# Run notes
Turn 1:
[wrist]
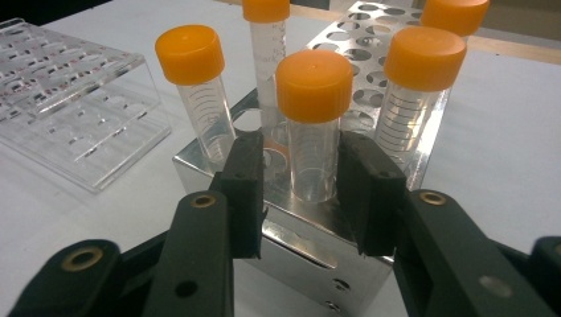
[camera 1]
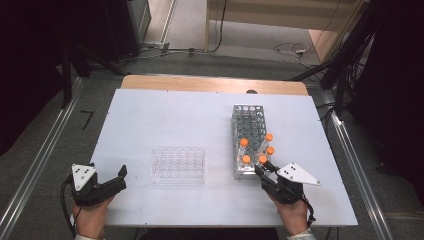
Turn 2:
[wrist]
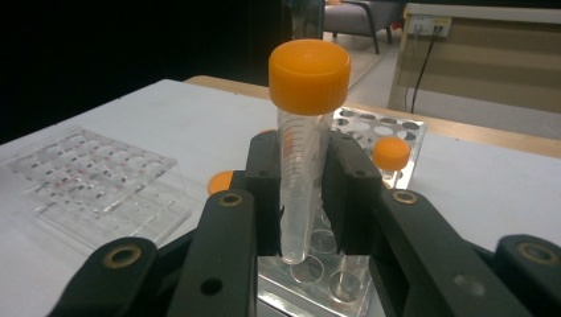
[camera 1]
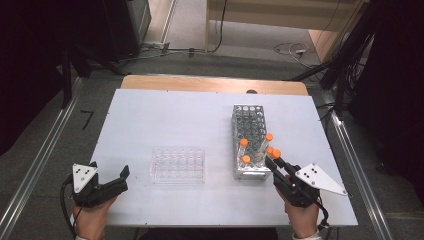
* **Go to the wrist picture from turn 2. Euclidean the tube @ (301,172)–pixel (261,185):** 0.6 inches
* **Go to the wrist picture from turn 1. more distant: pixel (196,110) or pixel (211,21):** Pixel (211,21)
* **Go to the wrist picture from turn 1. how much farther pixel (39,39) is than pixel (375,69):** 2.1 inches
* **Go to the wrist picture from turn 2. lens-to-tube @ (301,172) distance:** 3.5 inches
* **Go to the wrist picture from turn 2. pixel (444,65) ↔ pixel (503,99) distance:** 12.2 inches
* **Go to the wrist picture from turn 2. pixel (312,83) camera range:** 2.5 inches
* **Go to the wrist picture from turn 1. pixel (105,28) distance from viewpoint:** 16.7 inches
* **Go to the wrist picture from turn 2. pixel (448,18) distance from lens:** 50.8 inches
